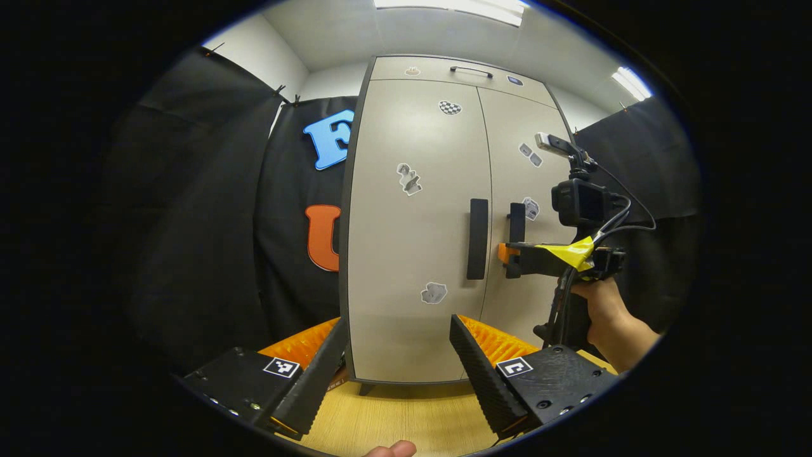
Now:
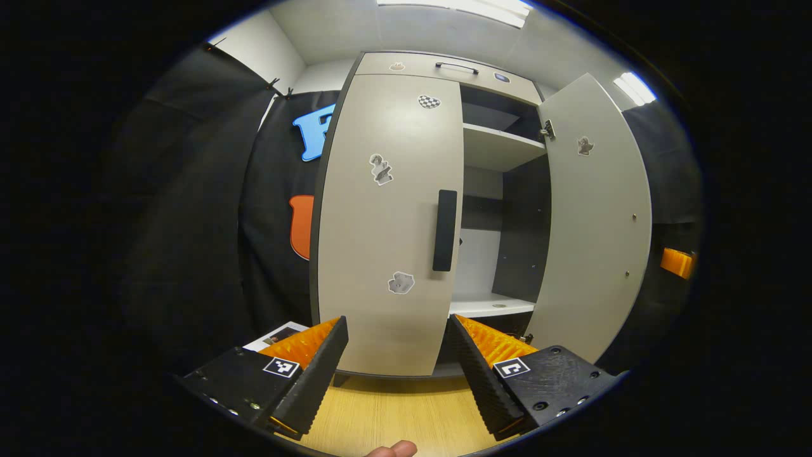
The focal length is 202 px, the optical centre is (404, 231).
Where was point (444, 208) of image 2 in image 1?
[476, 217]
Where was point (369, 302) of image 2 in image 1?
[401, 313]
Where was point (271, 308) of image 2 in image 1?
[290, 319]
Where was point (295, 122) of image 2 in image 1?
[306, 129]
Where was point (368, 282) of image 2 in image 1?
[401, 293]
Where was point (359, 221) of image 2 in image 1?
[389, 233]
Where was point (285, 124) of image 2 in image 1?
[296, 132]
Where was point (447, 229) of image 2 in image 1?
[480, 238]
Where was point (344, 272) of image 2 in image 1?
[375, 285]
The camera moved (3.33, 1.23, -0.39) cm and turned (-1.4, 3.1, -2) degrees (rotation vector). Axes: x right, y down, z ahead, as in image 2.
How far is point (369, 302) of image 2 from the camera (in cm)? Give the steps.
Same point in image 1: (401, 313)
Lens distortion: too large to triangulate
Depth ≈ 33.7 cm
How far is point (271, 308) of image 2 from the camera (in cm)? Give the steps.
Same point in image 1: (290, 319)
Lens distortion: too large to triangulate
Depth ≈ 65.0 cm
